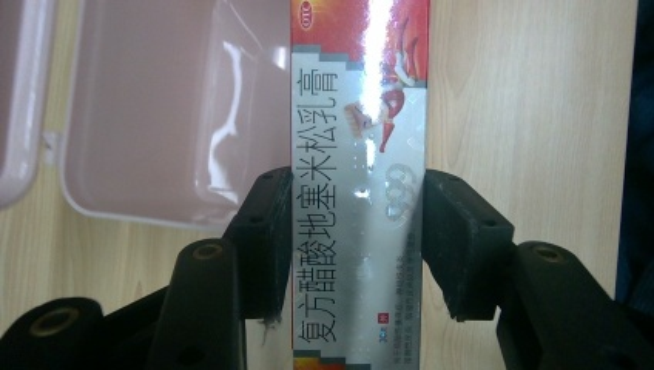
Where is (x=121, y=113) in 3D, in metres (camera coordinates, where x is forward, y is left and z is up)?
(0.228, 0.141, 0.049)

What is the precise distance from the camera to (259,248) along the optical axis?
70mm

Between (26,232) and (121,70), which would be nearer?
(121,70)

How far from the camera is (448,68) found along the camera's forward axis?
279 mm

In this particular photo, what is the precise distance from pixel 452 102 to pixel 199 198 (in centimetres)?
24.0

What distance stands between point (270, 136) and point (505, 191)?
0.666 ft

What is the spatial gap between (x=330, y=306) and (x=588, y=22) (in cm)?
31.5

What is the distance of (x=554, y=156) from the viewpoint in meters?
0.263

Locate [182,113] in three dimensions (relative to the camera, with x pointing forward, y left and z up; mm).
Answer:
(292, 126, 63)

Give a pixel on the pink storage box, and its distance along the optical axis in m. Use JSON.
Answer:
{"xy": [155, 116], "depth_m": 0.259}

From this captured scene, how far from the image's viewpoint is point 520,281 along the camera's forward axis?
0.202ft

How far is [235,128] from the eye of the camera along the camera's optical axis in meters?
0.308

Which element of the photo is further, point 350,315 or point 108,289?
point 108,289

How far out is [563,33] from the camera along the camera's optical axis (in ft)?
0.872

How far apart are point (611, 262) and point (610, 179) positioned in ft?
0.209

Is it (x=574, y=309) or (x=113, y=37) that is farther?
(x=113, y=37)

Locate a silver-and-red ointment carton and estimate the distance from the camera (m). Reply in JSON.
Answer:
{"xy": [358, 185], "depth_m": 0.086}

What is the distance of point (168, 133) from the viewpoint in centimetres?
27.6

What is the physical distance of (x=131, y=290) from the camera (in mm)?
325
